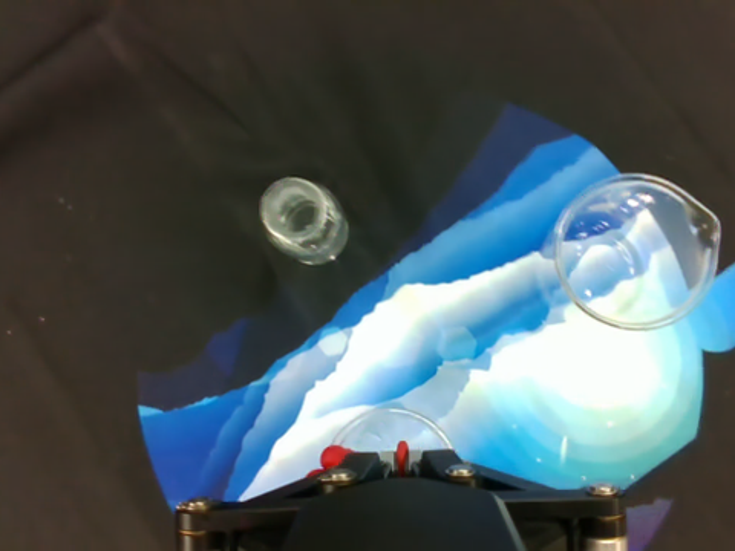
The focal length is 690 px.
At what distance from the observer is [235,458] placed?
1.495 ft

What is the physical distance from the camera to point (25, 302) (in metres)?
0.476

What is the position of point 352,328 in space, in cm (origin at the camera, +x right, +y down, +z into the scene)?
(-1.0, 3.5, 45.6)

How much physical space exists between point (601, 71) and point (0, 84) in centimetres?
40.4

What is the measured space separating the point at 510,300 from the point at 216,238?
0.655ft

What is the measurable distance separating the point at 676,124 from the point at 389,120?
0.189 metres

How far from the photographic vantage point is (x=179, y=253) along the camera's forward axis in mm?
470

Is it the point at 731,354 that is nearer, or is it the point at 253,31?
the point at 731,354

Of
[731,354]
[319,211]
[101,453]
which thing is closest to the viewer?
[319,211]

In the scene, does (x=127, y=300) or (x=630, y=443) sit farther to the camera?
(x=127, y=300)

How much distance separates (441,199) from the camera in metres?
0.458

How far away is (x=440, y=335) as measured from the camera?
45.0 cm

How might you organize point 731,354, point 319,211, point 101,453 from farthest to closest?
point 101,453 > point 731,354 > point 319,211

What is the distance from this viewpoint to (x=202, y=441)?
1.504 ft

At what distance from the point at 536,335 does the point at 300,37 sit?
255mm

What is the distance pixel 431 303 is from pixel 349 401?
3.28 inches

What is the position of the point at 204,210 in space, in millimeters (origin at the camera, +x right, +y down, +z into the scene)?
(-109, -43, 471)

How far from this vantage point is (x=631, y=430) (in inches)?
17.11

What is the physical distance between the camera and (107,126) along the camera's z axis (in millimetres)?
480

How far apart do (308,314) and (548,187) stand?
0.180 meters

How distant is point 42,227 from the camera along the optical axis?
18.88 inches

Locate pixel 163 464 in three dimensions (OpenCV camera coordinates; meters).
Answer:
(-0.133, 0.123, 0.459)

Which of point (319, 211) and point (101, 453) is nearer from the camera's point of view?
point (319, 211)
